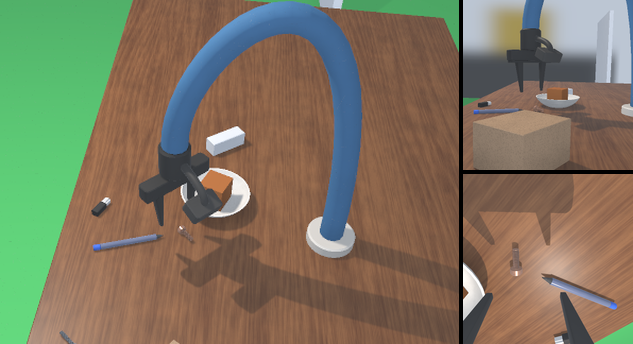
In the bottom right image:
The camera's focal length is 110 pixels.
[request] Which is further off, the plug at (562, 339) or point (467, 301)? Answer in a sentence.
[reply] Measured from the camera, the farther of the plug at (562, 339) and point (467, 301) is the plug at (562, 339).
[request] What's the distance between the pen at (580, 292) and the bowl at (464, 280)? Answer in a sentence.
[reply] The vector from the pen at (580, 292) to the bowl at (464, 280) has a length of 16.2 centimeters.
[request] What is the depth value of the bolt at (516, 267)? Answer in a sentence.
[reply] The estimated depth of the bolt at (516, 267) from the camera is 14.0 centimeters.
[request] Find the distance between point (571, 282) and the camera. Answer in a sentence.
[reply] In camera coordinates, point (571, 282) has a depth of 17.0 centimeters.
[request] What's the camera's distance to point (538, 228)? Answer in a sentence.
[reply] Point (538, 228) sits 13.5 centimeters from the camera.
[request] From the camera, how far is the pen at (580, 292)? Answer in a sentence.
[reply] The distance between the lens and the pen at (580, 292) is 16.6 centimeters.
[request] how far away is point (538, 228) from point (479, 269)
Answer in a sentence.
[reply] Measured in 3D, the distance from point (479, 269) to point (538, 228) is 9.7 centimeters.
